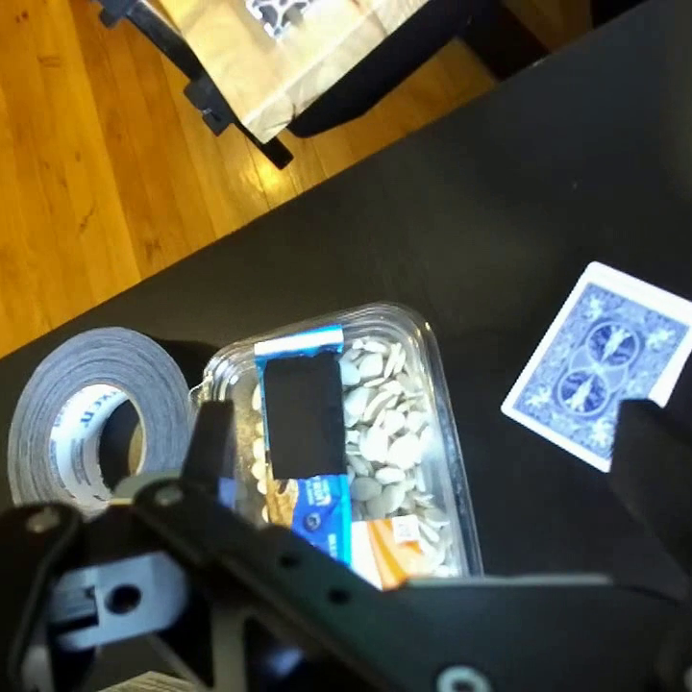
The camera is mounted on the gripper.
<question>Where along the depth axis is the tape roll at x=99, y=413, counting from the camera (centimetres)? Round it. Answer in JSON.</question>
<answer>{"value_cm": 52}</answer>
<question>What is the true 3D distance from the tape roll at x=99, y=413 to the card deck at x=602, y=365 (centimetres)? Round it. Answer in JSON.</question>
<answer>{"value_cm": 34}</answer>
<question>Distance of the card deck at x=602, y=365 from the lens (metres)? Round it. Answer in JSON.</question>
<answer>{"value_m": 0.38}</answer>
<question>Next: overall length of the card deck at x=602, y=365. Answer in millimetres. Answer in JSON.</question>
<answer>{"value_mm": 100}</answer>
